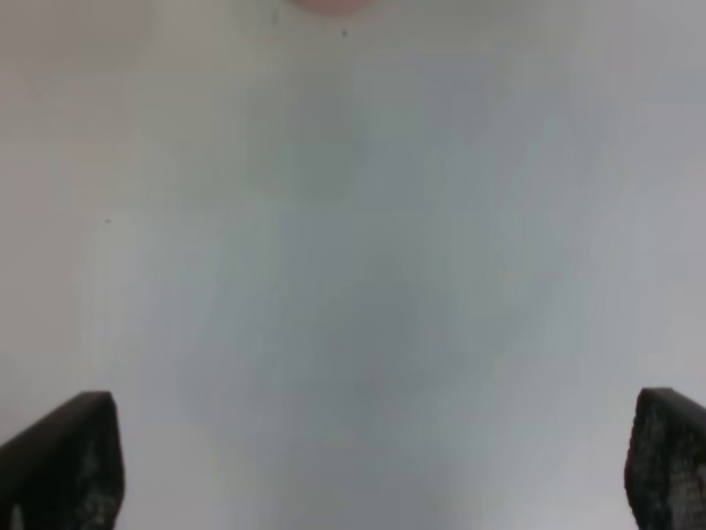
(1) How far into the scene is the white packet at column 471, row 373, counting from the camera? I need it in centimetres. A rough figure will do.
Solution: not in the image
(2) Camera distance of the bare table at column 364, row 276? I need it in centimetres. A rough figure will do.
Solution: roughly 33 cm
(3) Depth reading at the spot at column 134, row 460? I need it in centimetres. A rough figure will do.
Solution: roughly 33 cm
